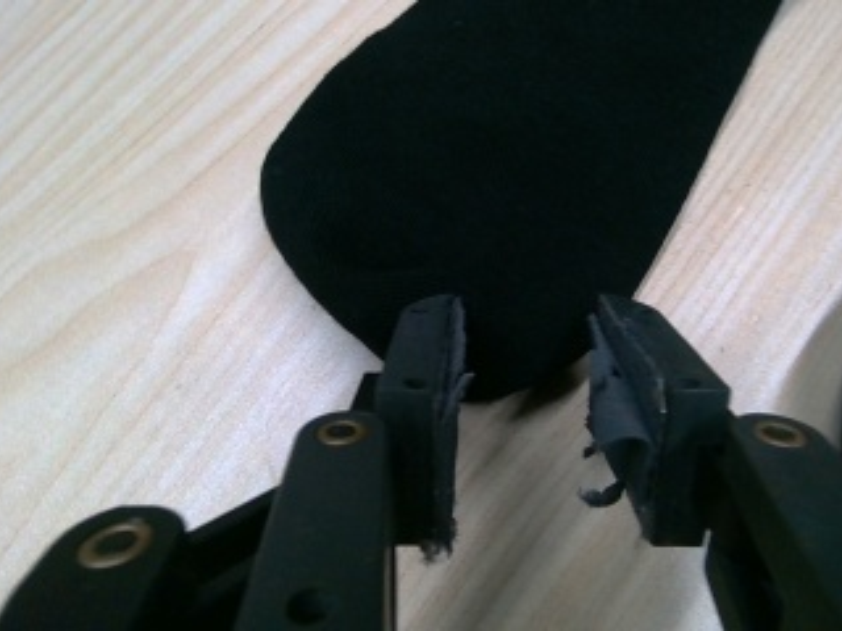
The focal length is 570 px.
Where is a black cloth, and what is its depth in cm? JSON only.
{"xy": [485, 159], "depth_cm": 11.5}
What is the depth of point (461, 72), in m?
0.126
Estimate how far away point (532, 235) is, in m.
0.108
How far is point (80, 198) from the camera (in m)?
0.137
